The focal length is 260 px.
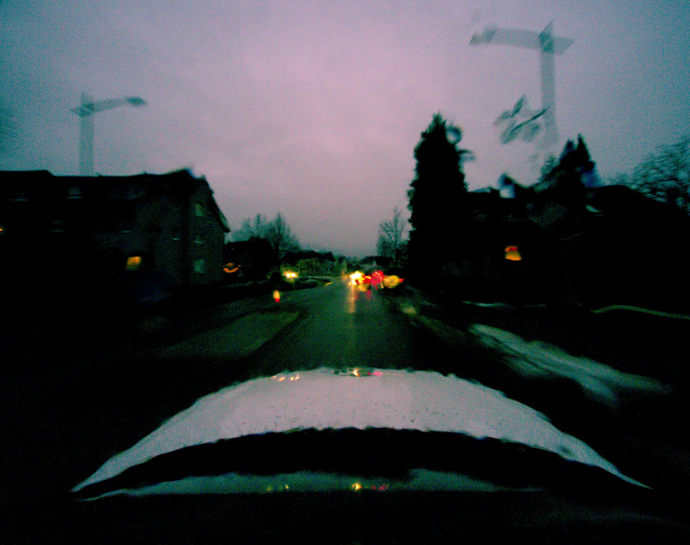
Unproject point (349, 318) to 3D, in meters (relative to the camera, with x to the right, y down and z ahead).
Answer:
(0.00, 1.53, 8.47)

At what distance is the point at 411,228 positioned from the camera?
17.5 metres

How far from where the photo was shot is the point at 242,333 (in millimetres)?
6487

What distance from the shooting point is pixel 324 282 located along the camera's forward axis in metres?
35.5

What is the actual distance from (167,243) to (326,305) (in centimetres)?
1822

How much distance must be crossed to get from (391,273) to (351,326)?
14406mm

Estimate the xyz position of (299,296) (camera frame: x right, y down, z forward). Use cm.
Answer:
(-202, 102, 1030)

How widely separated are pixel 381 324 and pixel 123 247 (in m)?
21.1

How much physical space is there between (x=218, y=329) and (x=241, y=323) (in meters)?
0.81

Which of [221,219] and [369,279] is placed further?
[221,219]

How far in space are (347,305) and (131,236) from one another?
1785cm

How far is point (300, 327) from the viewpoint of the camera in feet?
23.4

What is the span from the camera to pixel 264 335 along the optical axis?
6.24 meters

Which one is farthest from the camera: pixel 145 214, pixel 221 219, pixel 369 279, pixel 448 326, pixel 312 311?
pixel 221 219

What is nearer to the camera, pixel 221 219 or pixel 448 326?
pixel 448 326

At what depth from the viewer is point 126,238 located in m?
18.8

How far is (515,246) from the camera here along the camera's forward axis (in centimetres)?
1924

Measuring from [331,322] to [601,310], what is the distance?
6.59 m

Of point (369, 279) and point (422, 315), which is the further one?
point (369, 279)

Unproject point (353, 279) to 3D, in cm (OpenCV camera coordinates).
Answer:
(40, 90, 2665)

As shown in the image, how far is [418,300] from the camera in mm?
12959

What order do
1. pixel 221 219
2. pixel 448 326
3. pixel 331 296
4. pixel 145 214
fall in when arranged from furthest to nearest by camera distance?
pixel 221 219
pixel 145 214
pixel 331 296
pixel 448 326

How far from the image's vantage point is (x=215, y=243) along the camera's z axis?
29662mm
